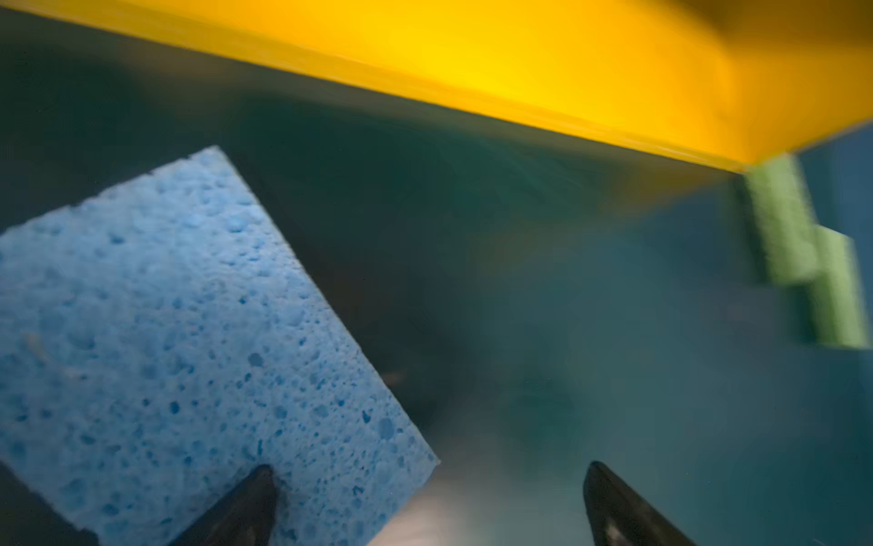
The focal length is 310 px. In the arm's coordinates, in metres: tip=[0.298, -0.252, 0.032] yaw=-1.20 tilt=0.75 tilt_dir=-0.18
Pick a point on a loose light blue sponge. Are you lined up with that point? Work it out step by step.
Loose light blue sponge: pixel (180, 340)
Where the gripper would land if lowered straight down: (414, 459)
Error right in the image ≈ -0.068 m
Error up in the image ≈ 0.037 m
Image right, in the arm's axes = (cos(yaw), sin(yaw)) = (cos(-1.20), sin(-1.20)) = (0.362, -0.932)
Image up, in the arm's axes = (-sin(yaw), cos(yaw)) = (0.932, 0.362)
Move = error right × image right + error up × image up = -0.068 × (0.362, -0.932) + 0.037 × (0.932, 0.362) = (0.010, 0.077) m
Goal = tip + move = (0.298, -0.252) + (0.010, 0.077) = (0.308, -0.175) m
Distance to move = √(0.010² + 0.077²) = 0.078 m
Lined up (within 0.02 m)? 0.078 ≥ 0.02, so no
